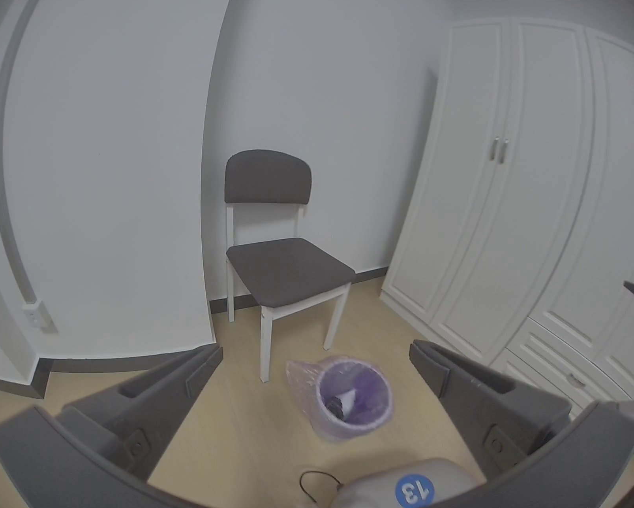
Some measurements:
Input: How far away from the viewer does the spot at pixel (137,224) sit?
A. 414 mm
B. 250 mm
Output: A
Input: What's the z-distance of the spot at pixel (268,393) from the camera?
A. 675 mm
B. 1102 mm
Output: A
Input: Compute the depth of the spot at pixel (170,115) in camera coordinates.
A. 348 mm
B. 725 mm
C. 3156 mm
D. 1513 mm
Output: A
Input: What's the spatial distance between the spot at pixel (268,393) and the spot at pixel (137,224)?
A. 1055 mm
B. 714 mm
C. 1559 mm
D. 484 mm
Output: B
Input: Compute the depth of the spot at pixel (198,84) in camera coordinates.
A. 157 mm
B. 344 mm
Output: B
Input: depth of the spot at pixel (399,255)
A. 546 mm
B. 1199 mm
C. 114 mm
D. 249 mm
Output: B
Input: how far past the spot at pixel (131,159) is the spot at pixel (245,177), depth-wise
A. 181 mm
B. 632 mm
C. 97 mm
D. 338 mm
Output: D
